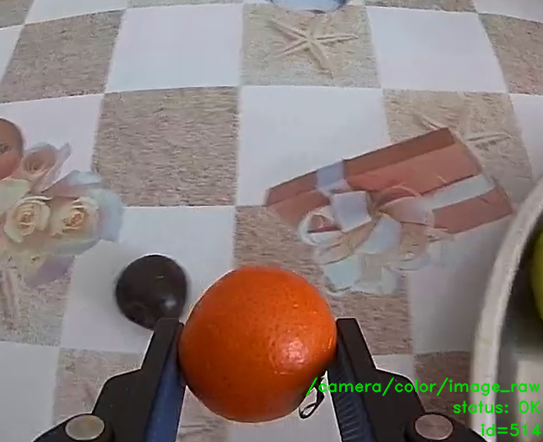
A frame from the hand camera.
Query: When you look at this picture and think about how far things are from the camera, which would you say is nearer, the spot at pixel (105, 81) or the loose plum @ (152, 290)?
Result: loose plum @ (152, 290)
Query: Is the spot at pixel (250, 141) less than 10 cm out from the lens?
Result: No.
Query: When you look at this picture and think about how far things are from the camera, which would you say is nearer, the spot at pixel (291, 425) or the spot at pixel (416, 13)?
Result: spot at pixel (291, 425)
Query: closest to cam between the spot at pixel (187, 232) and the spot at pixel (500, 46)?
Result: spot at pixel (187, 232)
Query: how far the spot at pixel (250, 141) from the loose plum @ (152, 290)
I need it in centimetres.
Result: 8.3
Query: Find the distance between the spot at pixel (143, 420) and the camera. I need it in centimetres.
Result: 8.3
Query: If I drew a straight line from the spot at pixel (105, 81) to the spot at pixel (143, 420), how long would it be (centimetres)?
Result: 19.5
